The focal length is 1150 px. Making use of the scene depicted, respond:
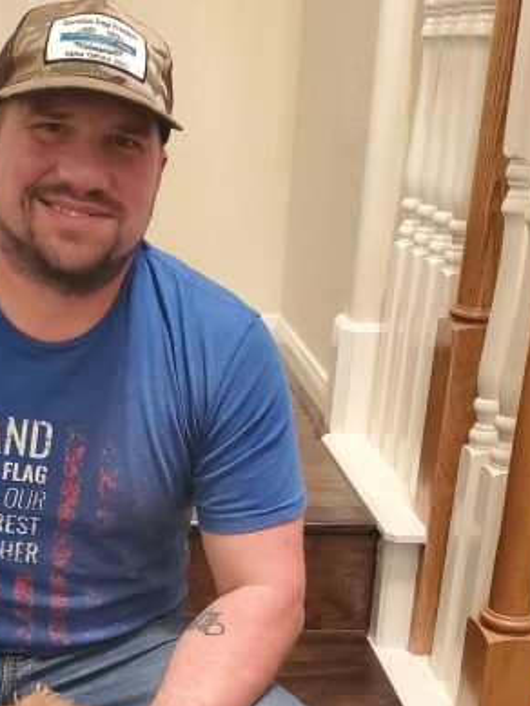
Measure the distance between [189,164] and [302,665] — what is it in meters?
1.45

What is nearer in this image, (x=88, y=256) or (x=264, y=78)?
(x=88, y=256)

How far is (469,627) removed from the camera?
1658 millimetres

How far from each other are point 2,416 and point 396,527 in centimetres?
77

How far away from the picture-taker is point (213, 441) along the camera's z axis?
1.38 m

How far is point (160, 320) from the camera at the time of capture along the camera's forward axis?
1406 mm

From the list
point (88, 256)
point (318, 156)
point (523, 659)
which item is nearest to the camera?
point (88, 256)

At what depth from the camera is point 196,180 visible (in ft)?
9.53

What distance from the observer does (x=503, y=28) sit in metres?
1.72

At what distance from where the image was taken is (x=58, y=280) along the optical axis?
133 centimetres

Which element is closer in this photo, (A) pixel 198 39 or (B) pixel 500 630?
(B) pixel 500 630

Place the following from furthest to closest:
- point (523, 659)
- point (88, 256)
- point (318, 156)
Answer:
point (318, 156) > point (523, 659) > point (88, 256)

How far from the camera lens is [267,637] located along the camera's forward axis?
131 centimetres

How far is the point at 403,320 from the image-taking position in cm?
207

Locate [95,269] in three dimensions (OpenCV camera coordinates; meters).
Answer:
(-0.19, -0.09, 1.32)

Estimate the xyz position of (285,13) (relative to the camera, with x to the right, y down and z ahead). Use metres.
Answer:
(0.04, -0.79, 2.85)

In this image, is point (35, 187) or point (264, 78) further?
point (264, 78)

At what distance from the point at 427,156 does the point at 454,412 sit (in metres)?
0.48

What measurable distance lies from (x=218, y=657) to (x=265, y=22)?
1.92 m

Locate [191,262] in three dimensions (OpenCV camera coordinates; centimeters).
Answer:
(-19, -23, 297)

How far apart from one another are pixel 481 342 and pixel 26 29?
2.69 feet

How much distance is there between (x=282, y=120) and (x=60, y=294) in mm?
1642

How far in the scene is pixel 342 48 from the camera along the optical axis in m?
2.44
